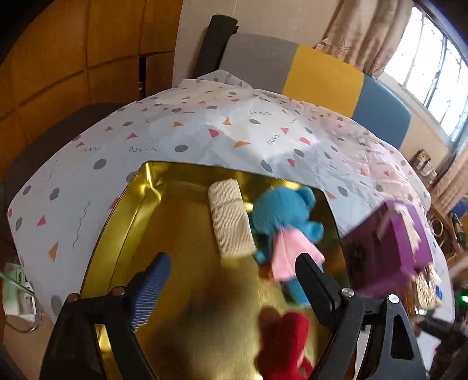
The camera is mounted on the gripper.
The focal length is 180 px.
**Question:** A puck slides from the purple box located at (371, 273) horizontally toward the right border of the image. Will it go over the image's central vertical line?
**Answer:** no

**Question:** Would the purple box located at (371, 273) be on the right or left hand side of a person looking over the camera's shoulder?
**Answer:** right

